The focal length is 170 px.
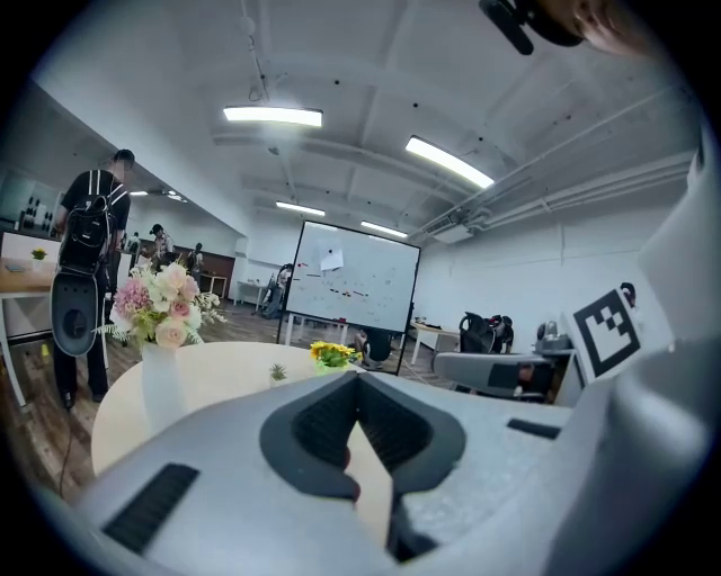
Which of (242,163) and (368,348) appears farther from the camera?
(242,163)

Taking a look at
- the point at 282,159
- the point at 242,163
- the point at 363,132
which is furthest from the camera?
the point at 242,163

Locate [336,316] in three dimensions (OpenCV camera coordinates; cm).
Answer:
(-19.9, 26.4, 150.9)

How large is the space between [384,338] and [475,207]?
9.622 feet

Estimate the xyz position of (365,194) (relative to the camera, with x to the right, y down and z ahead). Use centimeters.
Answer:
(16.4, -213.4, 357.9)

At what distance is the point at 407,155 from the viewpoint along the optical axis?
229.9 cm

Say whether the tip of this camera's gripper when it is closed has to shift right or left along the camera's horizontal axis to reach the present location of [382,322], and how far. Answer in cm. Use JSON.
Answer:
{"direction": "right", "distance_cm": 21.7}

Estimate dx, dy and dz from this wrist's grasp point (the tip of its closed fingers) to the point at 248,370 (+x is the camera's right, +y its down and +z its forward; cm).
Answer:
(-42.9, 26.7, 43.7)

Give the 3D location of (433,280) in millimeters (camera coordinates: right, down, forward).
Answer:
(2027, -185, 4384)

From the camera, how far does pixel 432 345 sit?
155.04 inches

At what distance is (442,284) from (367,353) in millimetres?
2838

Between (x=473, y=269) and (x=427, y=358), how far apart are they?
211.6 cm

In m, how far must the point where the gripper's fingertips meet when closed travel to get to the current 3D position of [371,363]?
2.455

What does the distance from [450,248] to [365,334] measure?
10.539 feet

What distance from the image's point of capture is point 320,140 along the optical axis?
2137 millimetres

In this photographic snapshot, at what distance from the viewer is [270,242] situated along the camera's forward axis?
4.424m

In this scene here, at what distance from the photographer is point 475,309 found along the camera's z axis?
9.568 feet

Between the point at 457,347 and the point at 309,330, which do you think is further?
the point at 309,330

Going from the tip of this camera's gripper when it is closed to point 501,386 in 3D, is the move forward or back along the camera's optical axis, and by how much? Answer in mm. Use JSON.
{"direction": "back", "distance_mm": 19}

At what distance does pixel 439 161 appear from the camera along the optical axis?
1562mm

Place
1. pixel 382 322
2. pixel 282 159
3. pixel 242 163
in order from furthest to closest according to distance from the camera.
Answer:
1. pixel 242 163
2. pixel 282 159
3. pixel 382 322

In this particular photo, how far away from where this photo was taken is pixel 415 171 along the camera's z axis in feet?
7.925

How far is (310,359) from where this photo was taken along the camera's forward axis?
2.676ft

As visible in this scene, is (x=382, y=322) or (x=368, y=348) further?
(x=368, y=348)

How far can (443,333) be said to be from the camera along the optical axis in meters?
2.733

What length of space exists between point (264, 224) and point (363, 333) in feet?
13.851

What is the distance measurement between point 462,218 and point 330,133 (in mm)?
2879
